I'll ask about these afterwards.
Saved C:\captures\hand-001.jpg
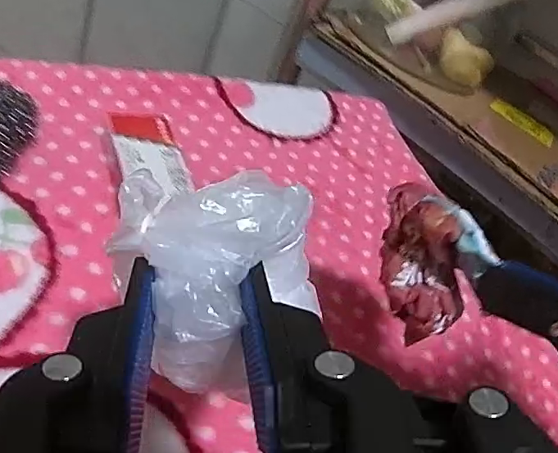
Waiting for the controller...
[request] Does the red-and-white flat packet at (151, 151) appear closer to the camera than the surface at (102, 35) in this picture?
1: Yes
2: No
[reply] 1: Yes
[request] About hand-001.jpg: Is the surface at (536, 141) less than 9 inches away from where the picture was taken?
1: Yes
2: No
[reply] 2: No
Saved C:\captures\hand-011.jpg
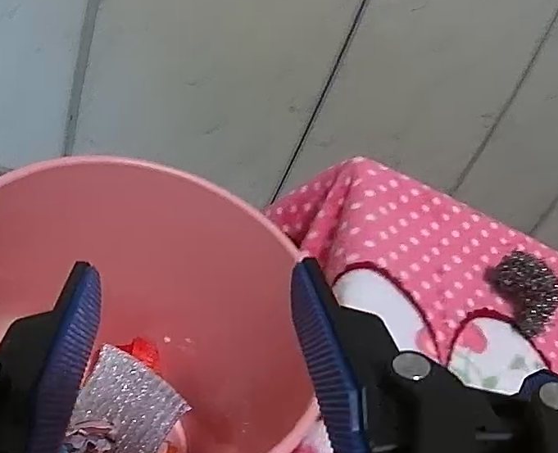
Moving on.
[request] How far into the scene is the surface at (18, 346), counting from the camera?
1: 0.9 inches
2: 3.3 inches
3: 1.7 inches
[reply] 2: 3.3 inches
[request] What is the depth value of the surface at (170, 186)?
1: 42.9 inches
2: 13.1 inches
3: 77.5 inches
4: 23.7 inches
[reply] 2: 13.1 inches
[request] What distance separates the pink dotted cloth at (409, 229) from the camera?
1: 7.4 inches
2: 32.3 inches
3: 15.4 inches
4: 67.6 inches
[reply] 3: 15.4 inches
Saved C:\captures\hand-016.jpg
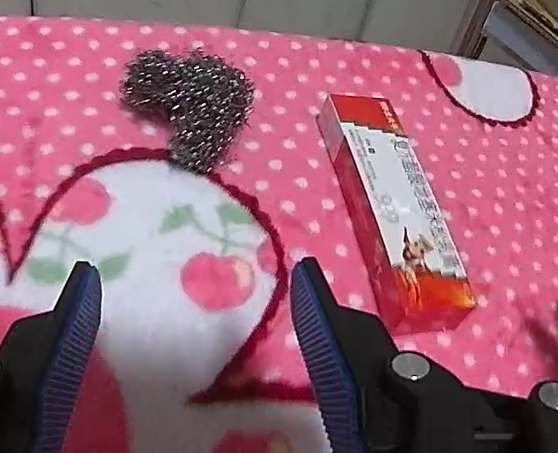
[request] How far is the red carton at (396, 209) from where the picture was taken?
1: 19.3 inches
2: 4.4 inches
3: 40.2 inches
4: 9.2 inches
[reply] 4: 9.2 inches
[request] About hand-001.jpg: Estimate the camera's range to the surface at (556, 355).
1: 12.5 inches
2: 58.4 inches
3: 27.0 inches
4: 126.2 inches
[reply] 1: 12.5 inches
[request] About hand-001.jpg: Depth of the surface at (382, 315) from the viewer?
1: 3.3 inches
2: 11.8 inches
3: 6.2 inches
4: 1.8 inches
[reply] 2: 11.8 inches
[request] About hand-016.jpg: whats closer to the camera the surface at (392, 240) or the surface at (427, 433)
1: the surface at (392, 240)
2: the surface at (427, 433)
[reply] 2: the surface at (427, 433)
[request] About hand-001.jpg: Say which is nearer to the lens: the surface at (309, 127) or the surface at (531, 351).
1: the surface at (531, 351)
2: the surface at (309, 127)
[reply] 1: the surface at (531, 351)
